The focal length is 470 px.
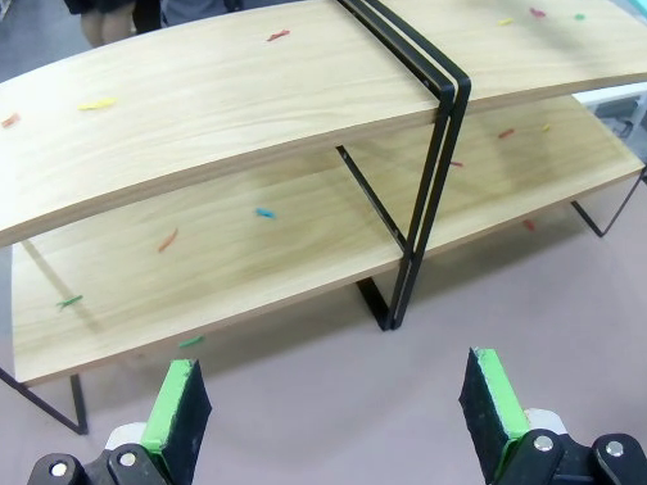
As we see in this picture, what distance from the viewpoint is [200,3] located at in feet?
2.280

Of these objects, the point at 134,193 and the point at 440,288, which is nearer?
the point at 134,193

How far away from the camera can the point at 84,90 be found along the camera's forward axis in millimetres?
322

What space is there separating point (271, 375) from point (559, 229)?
49.6 centimetres

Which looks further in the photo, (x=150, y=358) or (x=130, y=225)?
(x=150, y=358)

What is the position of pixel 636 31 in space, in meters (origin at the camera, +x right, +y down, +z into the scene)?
(0.381, -0.257, 0.436)

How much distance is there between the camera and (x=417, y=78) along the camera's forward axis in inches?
13.03

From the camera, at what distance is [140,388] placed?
1.718 feet

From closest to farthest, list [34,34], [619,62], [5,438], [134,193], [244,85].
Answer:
[134,193], [244,85], [619,62], [5,438], [34,34]

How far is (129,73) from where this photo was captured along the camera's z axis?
13.13 inches

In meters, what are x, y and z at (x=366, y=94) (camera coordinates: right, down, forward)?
(0.030, -0.104, 0.317)

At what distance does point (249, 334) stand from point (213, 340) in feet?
0.152

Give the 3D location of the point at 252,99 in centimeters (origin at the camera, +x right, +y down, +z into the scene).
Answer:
(-4.9, -9.9, 31.0)

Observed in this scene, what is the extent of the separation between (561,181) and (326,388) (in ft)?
1.250

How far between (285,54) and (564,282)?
517 millimetres

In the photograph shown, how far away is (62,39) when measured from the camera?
236.4 centimetres

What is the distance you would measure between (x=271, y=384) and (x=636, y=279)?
0.578m

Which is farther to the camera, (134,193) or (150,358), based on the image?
(150,358)

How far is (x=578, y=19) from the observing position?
42.6 centimetres

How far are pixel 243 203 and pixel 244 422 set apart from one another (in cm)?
25.0

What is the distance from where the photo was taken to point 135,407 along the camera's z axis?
50.9 centimetres

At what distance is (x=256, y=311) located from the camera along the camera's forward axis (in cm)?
42.2

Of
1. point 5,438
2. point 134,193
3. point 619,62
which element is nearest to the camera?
point 134,193
